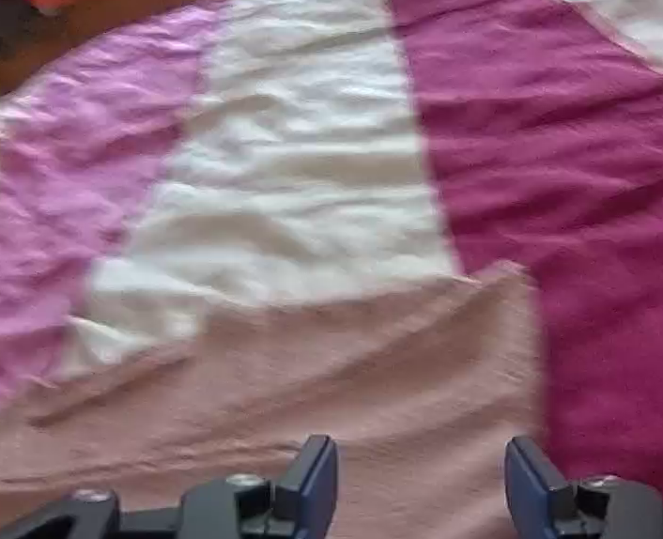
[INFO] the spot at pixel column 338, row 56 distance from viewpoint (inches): 32
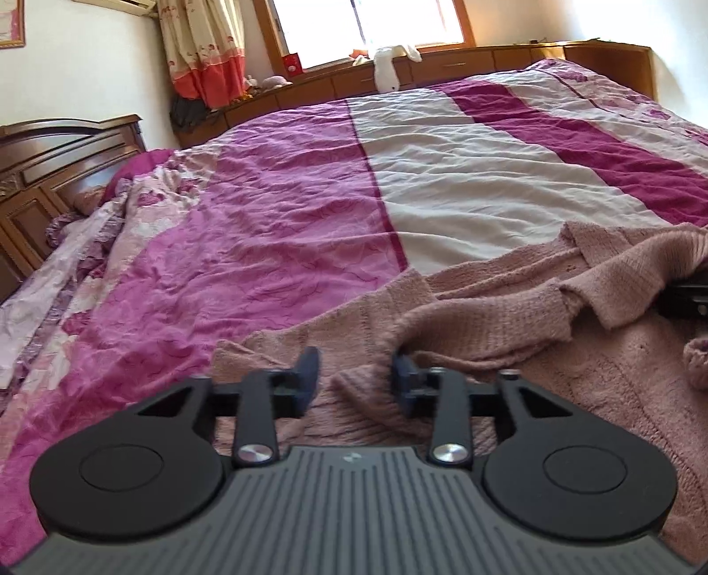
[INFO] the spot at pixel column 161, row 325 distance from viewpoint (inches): 12
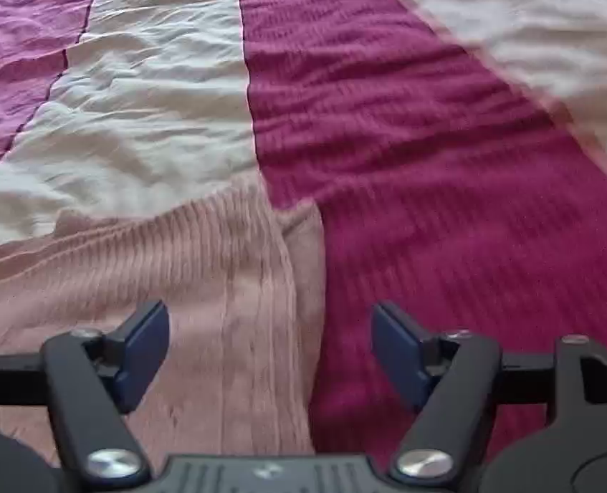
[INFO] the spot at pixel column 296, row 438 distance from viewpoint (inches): 7
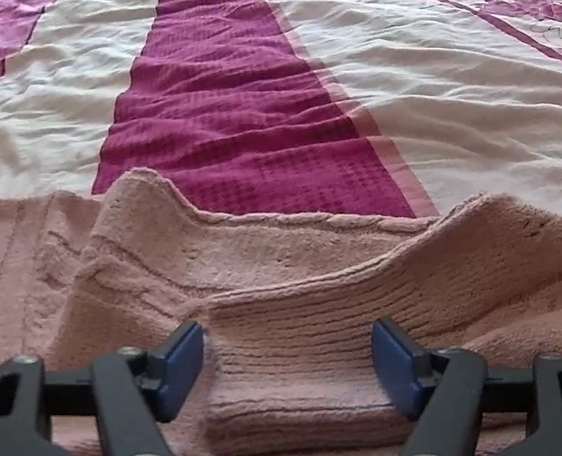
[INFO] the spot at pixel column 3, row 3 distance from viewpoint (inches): 41
